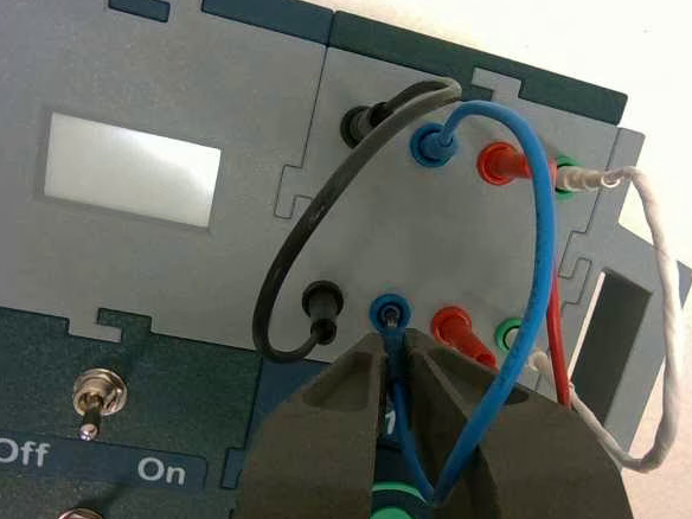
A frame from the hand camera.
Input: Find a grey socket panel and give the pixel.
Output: x=222, y=274
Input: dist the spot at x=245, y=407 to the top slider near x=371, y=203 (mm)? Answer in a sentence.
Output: No top slider in view, so I can't say.
